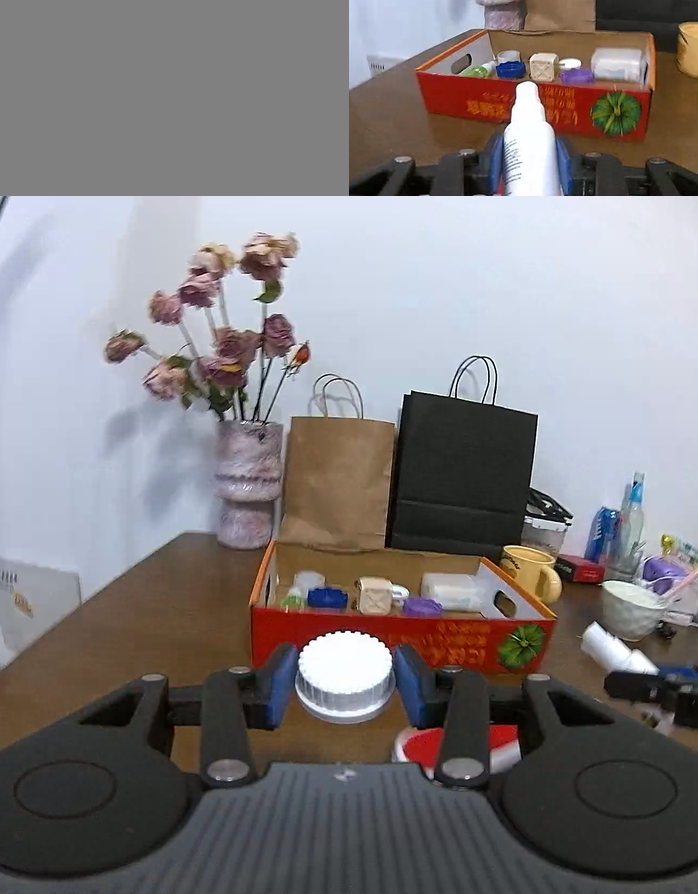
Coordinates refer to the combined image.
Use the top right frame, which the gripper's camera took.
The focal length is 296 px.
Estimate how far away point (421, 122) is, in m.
0.422
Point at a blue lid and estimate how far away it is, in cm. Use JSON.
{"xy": [510, 68], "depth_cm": 53.5}
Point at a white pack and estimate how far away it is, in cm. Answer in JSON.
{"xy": [615, 63], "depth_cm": 47.6}
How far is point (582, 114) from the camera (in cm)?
34.1
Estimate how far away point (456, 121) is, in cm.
41.3
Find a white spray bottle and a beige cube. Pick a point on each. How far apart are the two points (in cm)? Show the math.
White spray bottle: pixel (529, 150), depth ≈ 12.4 cm
Beige cube: pixel (543, 67), depth ≈ 50.3 cm
Offset across the image ≈ 4.5 cm
Depth offset = 50.3 - 12.4 = 37.9 cm
Total distance = √(offset across the image² + depth offset²) = √(4.5² + 37.9²) = 38.2 cm
